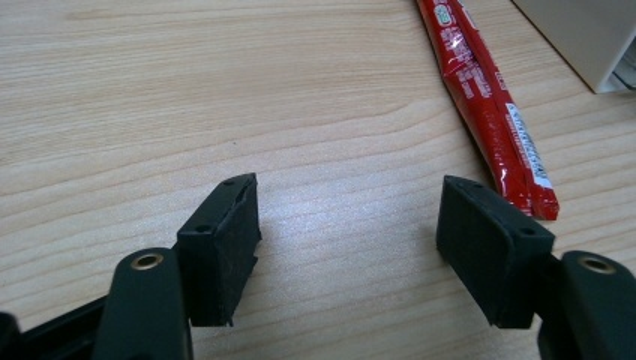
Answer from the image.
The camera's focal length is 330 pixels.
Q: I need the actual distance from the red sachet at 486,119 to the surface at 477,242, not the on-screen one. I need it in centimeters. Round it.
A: approximately 6 cm
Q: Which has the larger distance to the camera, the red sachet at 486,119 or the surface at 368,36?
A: the surface at 368,36
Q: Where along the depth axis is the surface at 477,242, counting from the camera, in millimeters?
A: approximately 74 mm
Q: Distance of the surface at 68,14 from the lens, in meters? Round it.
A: approximately 0.17 m
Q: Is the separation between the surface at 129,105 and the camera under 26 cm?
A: yep
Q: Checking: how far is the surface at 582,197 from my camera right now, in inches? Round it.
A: approximately 5 in
